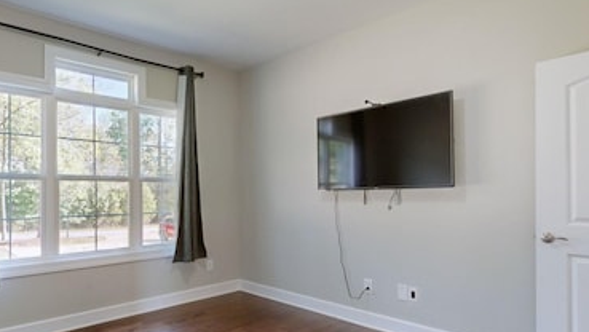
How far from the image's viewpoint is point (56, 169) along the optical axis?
3.18 metres

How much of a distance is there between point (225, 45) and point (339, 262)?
7.69 ft

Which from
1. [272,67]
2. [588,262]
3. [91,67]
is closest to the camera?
[588,262]

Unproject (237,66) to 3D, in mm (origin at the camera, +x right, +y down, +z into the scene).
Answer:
(-682, -1120, 4627)

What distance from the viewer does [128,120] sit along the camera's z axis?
12.3 feet

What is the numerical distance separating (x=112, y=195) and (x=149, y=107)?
94 cm

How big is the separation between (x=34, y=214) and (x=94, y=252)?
0.62m

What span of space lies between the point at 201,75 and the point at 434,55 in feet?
7.65

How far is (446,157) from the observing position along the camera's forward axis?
300cm

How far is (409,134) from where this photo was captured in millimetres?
3210

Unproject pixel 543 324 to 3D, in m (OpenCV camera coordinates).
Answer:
(1.48, 0.97, 2.57)

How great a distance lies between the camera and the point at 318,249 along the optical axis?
12.9 ft

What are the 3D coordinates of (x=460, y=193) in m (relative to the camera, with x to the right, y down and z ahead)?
(1.17, 0.21, 3.06)

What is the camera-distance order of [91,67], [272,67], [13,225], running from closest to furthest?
[13,225], [91,67], [272,67]

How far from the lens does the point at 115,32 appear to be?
353 cm

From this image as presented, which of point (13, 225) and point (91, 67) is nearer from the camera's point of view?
point (13, 225)

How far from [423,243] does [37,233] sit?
3.09 metres

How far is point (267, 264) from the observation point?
4373mm

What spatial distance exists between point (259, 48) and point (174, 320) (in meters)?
2.73

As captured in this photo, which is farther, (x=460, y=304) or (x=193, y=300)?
(x=193, y=300)

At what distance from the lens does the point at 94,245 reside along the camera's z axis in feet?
11.2

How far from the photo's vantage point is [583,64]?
2529mm

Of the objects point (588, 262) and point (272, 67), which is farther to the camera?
point (272, 67)
